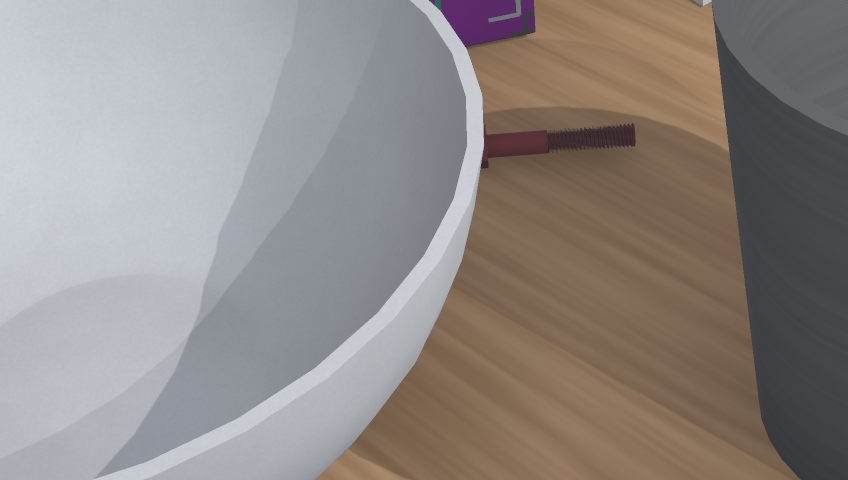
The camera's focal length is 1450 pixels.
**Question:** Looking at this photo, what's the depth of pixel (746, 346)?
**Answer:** 0.306 m.

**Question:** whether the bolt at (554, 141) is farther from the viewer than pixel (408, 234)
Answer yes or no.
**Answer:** Yes.

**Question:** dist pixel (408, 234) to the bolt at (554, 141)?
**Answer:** 0.071 m.

